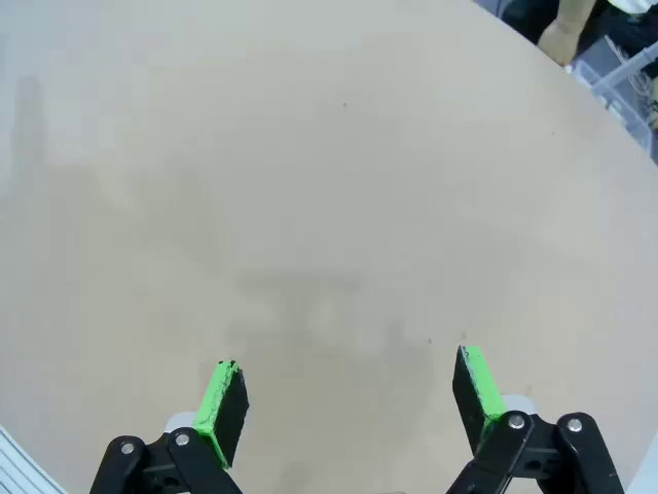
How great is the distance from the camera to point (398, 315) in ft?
0.836

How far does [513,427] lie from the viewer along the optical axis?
0.081 metres

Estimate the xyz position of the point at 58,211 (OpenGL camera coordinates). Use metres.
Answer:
(-0.220, 0.034, -0.239)

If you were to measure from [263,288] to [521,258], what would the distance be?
20.1cm

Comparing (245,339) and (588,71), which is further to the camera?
(588,71)

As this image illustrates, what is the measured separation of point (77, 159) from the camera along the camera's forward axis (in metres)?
0.249

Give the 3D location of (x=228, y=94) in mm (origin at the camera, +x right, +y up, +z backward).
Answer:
(-85, 129, -274)

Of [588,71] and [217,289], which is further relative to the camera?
[588,71]

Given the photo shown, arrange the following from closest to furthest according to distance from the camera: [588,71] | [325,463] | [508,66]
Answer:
[325,463], [508,66], [588,71]

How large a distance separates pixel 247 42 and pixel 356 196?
0.563 ft

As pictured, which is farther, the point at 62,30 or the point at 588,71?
the point at 588,71

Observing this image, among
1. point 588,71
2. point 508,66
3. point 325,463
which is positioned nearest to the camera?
point 325,463

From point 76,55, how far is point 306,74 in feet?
0.782

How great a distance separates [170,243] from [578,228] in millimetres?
338

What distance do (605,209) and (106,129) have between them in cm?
45.7

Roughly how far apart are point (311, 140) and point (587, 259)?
0.261m

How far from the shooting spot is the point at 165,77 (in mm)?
272

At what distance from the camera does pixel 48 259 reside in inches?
9.13

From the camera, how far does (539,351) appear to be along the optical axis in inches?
10.29

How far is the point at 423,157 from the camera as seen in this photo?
0.921 feet

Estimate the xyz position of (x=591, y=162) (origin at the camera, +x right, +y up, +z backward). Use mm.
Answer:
(258, 92, -304)

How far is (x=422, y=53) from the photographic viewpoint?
30.3 cm

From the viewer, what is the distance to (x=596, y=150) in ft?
1.011
